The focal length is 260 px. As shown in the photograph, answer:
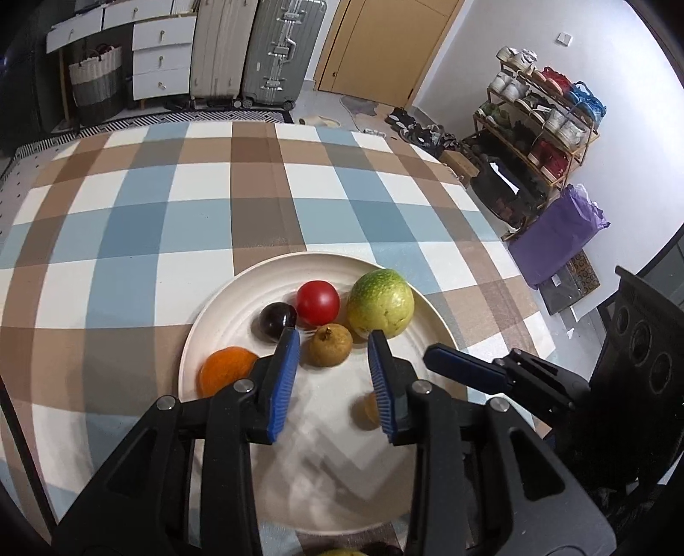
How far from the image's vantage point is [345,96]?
80.83 inches

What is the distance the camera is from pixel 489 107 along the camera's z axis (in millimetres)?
1309

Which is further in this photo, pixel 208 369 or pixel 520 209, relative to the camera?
pixel 520 209

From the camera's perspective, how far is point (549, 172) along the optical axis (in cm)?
105.6

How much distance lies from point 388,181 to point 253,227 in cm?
23.6

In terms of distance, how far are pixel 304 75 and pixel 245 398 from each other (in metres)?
1.81

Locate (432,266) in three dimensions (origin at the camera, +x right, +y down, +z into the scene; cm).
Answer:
(12.2, -0.3, 31.5)

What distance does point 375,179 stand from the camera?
1.271 feet

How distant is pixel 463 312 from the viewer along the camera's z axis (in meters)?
0.29

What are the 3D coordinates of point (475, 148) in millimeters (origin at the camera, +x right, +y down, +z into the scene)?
(984, -841, 1521)

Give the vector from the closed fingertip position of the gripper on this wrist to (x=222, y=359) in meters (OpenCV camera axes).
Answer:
(-0.070, 0.022, 0.015)

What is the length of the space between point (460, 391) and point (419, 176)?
1.231ft

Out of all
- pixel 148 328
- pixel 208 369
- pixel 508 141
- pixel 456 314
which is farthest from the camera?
pixel 508 141

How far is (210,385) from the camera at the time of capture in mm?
137

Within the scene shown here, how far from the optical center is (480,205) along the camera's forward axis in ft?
3.00

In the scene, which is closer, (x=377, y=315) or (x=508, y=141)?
(x=377, y=315)

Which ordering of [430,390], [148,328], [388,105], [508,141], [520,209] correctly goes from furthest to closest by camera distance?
[388,105] > [508,141] > [520,209] > [148,328] > [430,390]

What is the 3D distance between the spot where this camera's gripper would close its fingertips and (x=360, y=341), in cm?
9.6

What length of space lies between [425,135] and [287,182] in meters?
1.90

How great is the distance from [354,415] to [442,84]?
2.72 metres

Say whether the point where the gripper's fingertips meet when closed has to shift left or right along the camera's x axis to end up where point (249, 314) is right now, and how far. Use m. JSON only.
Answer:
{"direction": "left", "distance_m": 0.067}

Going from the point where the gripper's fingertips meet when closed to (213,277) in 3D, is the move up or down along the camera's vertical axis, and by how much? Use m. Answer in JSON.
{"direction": "up", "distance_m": 0.027}

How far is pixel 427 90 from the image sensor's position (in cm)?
208.2

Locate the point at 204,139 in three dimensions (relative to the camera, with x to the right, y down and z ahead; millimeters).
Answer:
(-198, -195, 328)

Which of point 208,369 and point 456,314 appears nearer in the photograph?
point 208,369

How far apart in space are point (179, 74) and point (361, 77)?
5.122 ft

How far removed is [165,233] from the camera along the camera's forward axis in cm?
22.5
